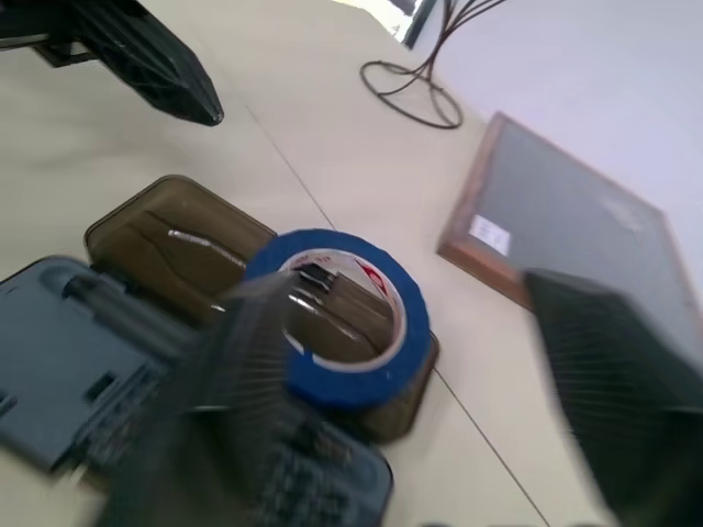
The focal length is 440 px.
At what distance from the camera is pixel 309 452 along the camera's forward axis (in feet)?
0.637

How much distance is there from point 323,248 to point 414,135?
12.10 inches

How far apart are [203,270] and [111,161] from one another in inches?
4.61

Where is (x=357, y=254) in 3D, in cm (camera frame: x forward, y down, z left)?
(28.2, -0.5, -0.7)

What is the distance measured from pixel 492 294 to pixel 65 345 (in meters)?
0.305

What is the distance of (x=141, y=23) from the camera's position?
8.14 inches

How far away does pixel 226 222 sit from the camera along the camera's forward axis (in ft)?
0.922

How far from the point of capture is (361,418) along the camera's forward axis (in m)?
0.224

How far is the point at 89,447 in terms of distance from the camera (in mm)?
165

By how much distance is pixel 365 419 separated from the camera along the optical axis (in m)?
0.225

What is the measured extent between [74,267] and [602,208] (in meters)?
0.600

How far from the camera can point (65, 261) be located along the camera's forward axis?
0.695 feet

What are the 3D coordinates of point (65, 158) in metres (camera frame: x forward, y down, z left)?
(0.279, -0.067, 0.182)

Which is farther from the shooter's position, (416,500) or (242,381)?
(416,500)

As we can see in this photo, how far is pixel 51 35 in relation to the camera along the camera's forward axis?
7.89 inches

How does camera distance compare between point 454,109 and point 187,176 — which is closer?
point 187,176

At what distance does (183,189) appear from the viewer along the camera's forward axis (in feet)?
0.931

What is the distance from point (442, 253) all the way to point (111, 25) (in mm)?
278

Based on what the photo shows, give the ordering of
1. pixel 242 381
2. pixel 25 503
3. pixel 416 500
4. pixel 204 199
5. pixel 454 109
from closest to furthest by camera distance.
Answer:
pixel 242 381 < pixel 25 503 < pixel 416 500 < pixel 204 199 < pixel 454 109

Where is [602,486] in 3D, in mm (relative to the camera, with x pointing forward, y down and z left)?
(72, 38, -43)

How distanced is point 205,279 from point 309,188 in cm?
15.1

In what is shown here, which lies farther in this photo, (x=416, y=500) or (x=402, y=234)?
(x=402, y=234)

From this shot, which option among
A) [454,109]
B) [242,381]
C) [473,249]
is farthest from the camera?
[454,109]
